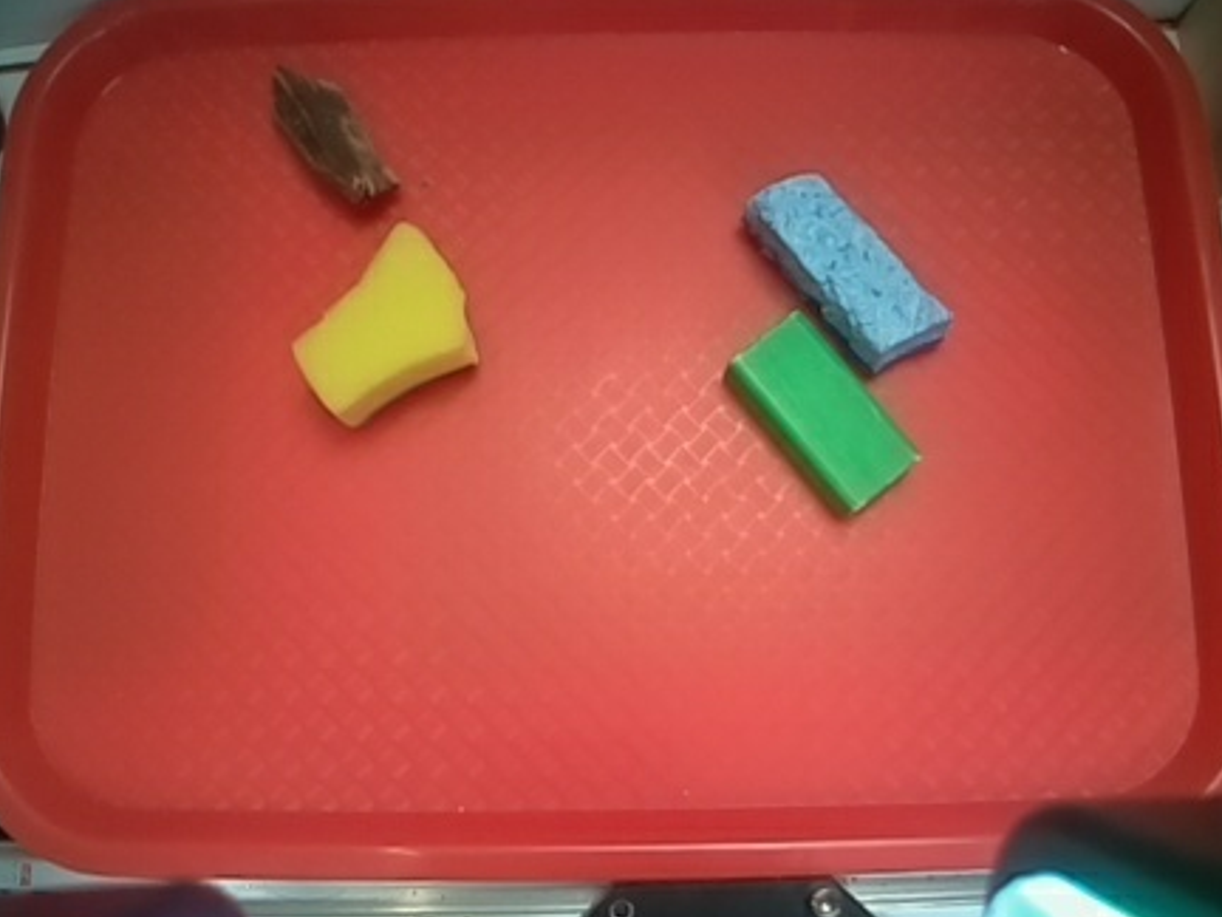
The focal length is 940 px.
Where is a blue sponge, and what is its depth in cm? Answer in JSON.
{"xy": [847, 267], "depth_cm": 29.7}
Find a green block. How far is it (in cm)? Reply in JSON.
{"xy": [824, 411], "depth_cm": 29.5}
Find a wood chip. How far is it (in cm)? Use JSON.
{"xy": [338, 137], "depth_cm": 30.4}
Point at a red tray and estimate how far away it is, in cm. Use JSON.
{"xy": [609, 697], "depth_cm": 29.4}
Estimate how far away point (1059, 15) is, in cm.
32.0
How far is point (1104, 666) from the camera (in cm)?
29.8
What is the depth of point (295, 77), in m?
0.310
